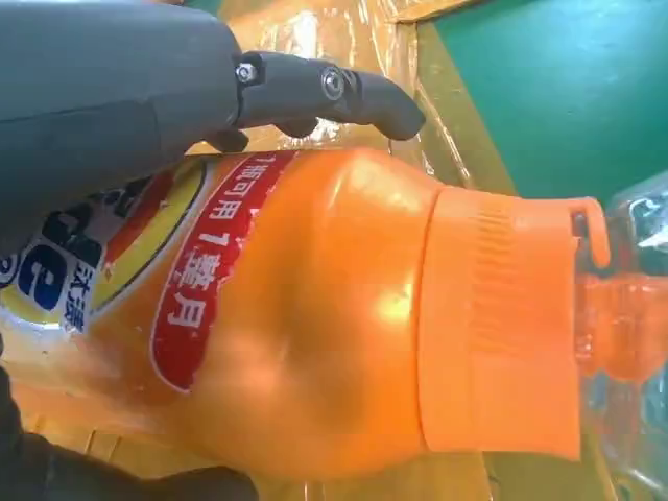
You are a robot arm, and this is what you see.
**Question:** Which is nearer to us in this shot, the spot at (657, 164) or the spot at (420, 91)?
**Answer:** the spot at (657, 164)

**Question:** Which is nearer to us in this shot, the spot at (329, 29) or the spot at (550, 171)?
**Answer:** the spot at (550, 171)

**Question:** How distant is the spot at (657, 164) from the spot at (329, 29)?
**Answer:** about 18.6 cm

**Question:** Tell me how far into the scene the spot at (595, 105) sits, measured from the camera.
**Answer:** about 15.5 cm

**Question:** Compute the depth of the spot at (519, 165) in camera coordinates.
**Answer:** about 15.2 cm

